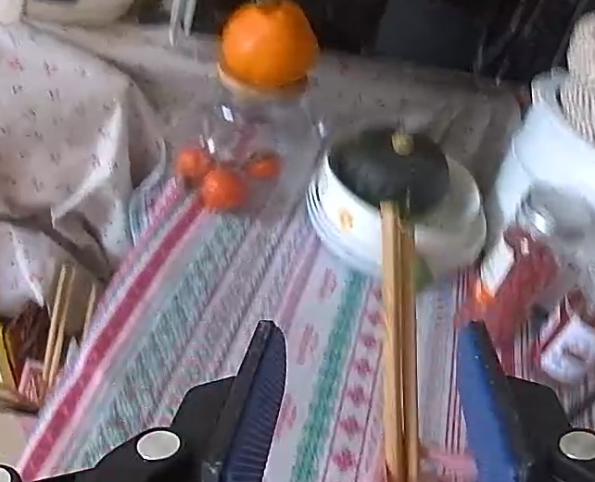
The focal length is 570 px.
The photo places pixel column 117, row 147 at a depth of 57.1 cm.
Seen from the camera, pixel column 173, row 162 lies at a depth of 54.9 cm.
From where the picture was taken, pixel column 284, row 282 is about 48.3 cm away.
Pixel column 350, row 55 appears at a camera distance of 58.8 cm.
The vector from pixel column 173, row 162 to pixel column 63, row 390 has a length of 26.5 cm.
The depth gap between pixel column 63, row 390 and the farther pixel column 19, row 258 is 27.5 cm.
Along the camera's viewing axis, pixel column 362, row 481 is 35.7 cm out.
